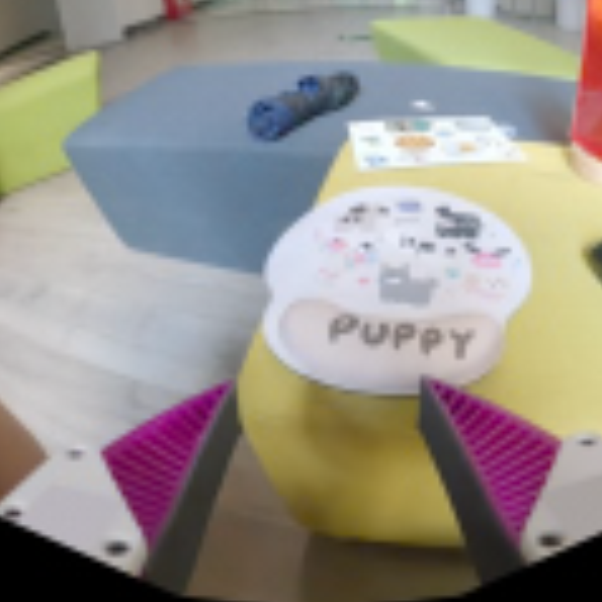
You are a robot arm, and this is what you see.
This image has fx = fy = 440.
- From where the camera is, is the white mat at (402,285) the more distant one compared to the surface at (513,17)?
- No.
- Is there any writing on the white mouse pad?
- Yes, there is a word written on it.
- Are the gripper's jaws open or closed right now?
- The gripper's jaws are open.
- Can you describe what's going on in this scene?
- A gripper with magenta ribbed fingers is reaching toward a yellow padded seat that holds a white mat with animal drawings and the word PUPPY. Behind it are a blue-grey seat with a dark blue bundle on it and some lime green seats. The floor is a pale wood-look surface.
- Calculate the distance from the white mat at (402,285) to the surface at (579,326).
- I'd say 146 mm.
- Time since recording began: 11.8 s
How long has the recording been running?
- 11.8 seconds
